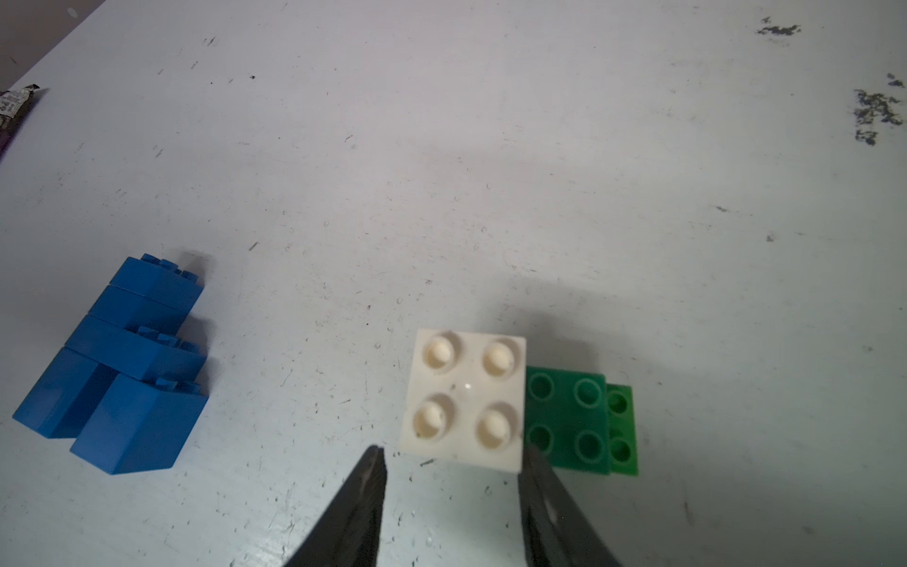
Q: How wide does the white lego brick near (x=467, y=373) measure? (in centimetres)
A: 3.1 cm
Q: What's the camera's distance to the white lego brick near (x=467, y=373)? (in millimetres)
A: 87 mm
